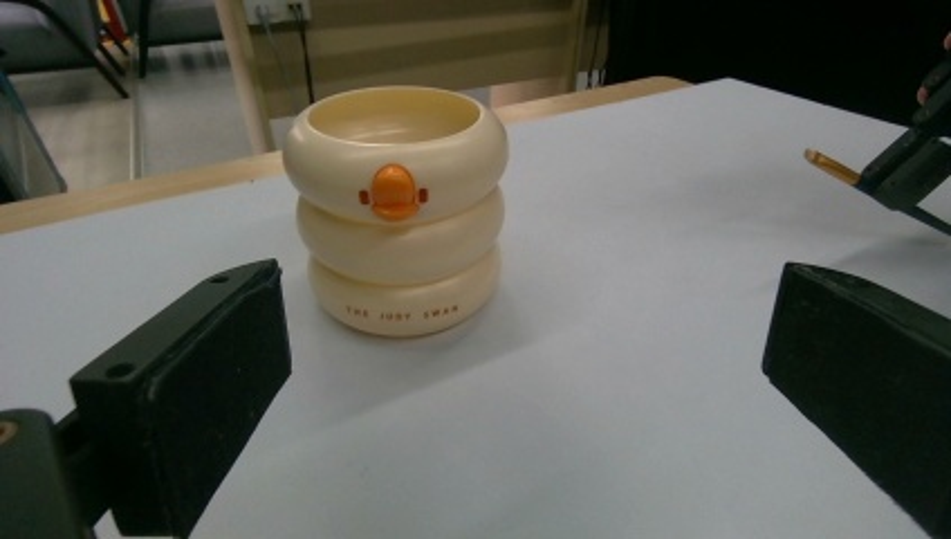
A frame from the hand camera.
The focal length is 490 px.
Can you tell whether the cup is broader than 20 cm?
nope
